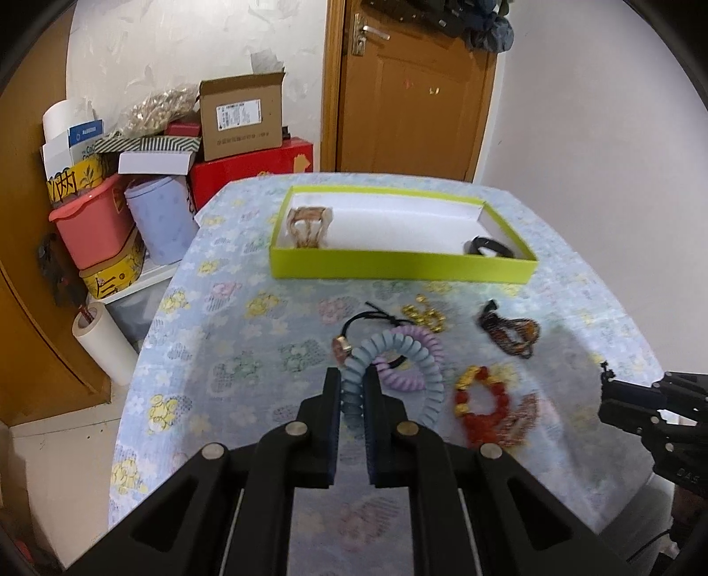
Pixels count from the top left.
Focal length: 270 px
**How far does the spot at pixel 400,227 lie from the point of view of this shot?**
324 mm

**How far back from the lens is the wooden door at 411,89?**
844 mm

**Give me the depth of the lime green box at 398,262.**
237 mm

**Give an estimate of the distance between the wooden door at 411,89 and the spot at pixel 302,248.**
1084 mm

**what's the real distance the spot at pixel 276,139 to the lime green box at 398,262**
710 mm

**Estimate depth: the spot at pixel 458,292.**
246 mm

